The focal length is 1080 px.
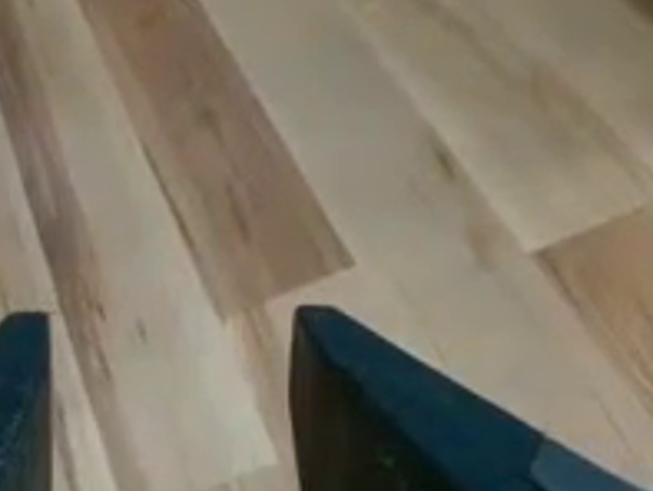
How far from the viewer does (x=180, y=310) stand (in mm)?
328

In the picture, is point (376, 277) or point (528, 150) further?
point (528, 150)

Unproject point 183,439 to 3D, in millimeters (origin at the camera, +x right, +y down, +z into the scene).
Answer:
(-40, 53, 300)

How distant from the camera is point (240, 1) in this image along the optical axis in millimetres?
415

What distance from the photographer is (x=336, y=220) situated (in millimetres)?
341

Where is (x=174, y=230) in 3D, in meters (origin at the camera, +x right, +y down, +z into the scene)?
(-0.050, -0.005, 0.347)

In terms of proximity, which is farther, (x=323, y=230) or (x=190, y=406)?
(x=323, y=230)

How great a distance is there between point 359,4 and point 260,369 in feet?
0.52

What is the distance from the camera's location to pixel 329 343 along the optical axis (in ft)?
0.33

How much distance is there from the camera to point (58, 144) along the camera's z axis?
379mm

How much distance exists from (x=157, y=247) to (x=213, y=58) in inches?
3.47

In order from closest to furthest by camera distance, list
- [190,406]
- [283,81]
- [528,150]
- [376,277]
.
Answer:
1. [190,406]
2. [376,277]
3. [528,150]
4. [283,81]

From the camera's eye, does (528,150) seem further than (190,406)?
Yes

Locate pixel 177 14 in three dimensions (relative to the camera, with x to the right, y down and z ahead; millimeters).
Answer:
(-58, -90, 415)

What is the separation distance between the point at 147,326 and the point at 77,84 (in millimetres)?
119

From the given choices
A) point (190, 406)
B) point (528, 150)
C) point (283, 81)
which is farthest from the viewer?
point (283, 81)

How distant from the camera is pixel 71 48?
412 mm

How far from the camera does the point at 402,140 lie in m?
0.36

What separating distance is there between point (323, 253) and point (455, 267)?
1.51 inches

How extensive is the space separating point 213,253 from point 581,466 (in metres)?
0.27

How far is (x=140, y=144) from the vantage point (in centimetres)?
37.3

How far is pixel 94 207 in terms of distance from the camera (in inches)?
14.10
